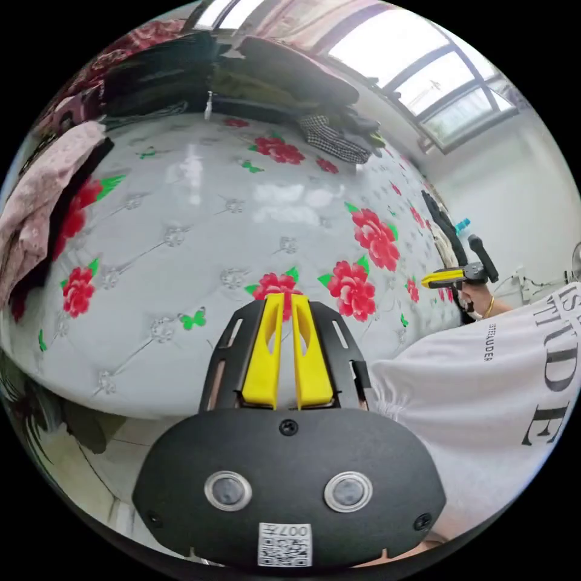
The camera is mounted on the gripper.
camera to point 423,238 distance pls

0.62 m.

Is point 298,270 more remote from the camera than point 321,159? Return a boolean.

False

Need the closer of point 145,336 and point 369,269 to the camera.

Point 145,336.

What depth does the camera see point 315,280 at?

0.29 m.

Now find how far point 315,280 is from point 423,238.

0.69 m.

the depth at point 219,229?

0.23 m.

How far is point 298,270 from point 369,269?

0.18 m.

